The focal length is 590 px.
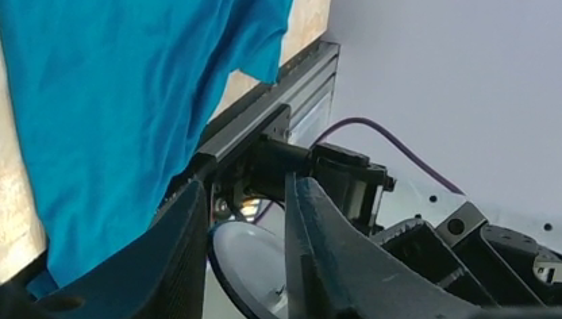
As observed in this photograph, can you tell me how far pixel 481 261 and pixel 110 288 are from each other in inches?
7.06

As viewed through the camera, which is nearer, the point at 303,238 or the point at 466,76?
the point at 303,238

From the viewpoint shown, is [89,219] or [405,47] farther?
[405,47]

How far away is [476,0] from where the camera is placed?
76.3 centimetres

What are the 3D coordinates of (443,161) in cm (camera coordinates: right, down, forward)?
(23.9, 0.2, 87.7)

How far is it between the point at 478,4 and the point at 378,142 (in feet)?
0.828

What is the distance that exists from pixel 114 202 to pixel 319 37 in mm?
525

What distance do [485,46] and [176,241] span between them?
0.761 metres

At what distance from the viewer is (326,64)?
0.817m

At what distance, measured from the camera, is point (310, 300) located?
0.100 metres

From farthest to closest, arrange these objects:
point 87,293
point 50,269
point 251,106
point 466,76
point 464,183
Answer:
point 464,183 → point 466,76 → point 251,106 → point 50,269 → point 87,293

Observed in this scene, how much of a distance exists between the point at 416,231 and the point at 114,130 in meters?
0.232

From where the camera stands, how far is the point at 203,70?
1.556 ft

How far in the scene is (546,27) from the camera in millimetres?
746

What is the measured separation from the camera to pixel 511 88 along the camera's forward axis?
2.610 ft

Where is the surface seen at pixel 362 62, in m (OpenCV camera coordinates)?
(0.119, -0.143, 0.858)

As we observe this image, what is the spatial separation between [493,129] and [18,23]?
70.0 cm

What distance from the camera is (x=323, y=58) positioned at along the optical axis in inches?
31.50

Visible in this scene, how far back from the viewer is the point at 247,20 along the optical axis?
19.21 inches

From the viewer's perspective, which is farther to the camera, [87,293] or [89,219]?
[89,219]

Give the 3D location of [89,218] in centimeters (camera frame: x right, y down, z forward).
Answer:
(-12.5, 3.8, 37.8)

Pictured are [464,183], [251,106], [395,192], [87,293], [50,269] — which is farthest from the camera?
[464,183]

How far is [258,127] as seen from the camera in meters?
0.620
